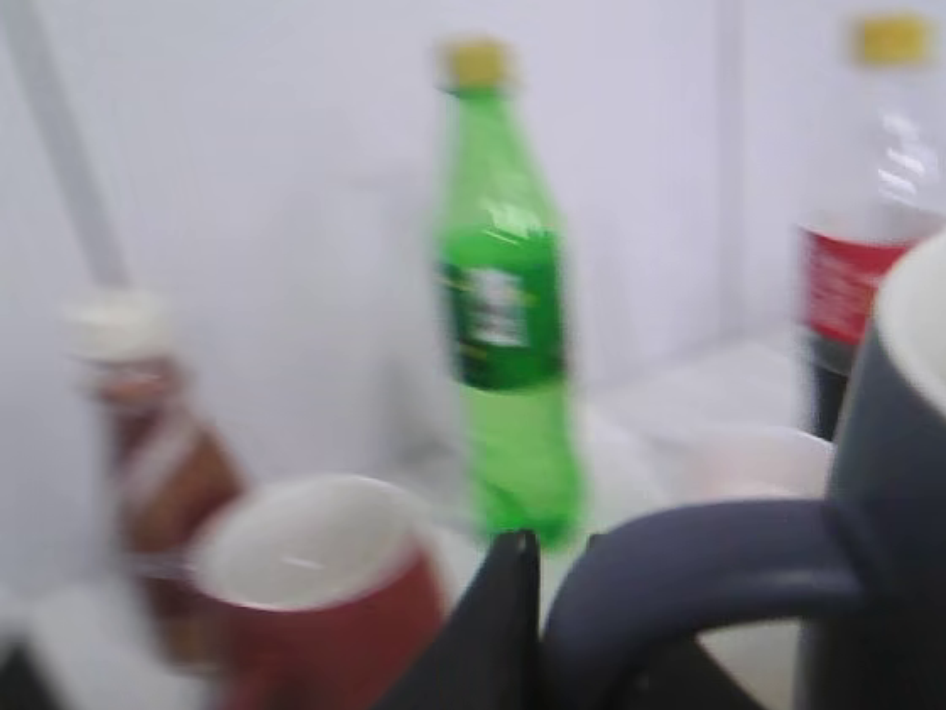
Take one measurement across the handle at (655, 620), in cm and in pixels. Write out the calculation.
True span ≈ 3.4 cm
Endpoints: (546, 692), (828, 509)
Apparent span = √((828 − 546)² + (692 − 509)²) = 336 px
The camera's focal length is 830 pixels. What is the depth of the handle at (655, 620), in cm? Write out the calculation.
Depth = focal length × true span / apparent span = 830 × 3.4 / 336 = 8.4 cm
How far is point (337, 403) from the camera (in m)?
0.476
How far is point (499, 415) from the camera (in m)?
0.390
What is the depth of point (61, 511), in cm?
41.0
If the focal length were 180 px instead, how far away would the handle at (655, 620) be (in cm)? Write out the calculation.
Depth = focal length × true span / apparent span = 180 × 3.4 / 336 = 1.8 cm
